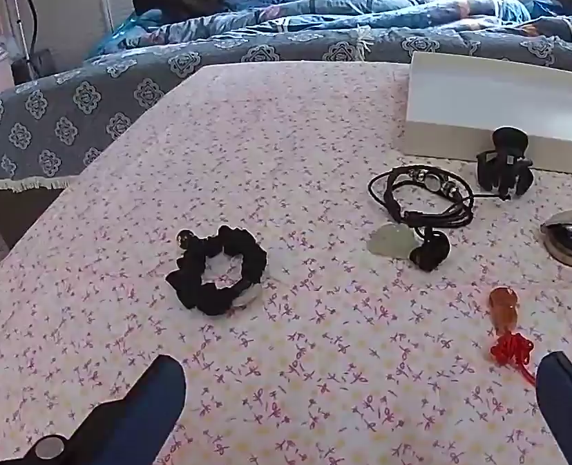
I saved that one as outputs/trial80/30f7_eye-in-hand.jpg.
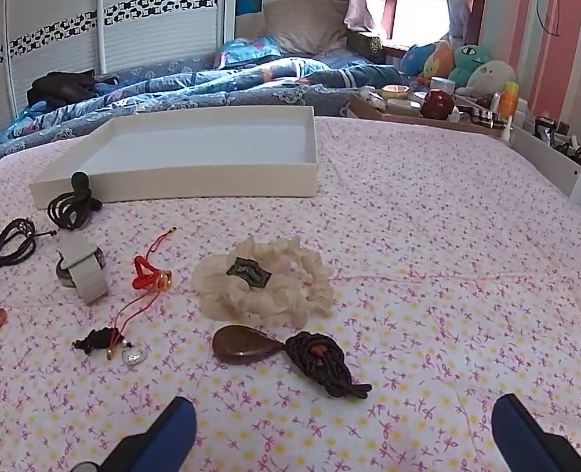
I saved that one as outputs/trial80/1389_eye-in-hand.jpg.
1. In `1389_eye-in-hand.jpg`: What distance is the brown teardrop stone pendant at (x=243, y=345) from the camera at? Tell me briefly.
About 18.6 cm from the camera.
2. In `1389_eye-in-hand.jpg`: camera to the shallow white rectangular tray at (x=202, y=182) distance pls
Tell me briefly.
Depth: 32.8 cm.
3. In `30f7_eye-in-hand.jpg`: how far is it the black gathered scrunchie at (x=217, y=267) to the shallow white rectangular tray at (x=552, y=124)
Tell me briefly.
38.5 cm
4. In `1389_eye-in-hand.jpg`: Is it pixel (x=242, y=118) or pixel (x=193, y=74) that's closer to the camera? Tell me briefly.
Pixel (x=242, y=118) sits closer.
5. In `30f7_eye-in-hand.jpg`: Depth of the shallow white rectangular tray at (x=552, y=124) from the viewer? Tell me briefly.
It's 39.6 cm away.
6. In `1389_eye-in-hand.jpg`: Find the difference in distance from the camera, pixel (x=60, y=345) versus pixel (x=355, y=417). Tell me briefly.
3.8 cm behind.
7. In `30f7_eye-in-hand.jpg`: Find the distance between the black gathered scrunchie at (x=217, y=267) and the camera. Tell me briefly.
Depth: 27.9 cm.
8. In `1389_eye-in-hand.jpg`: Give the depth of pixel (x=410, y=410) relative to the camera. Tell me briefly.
Its depth is about 15.2 cm.
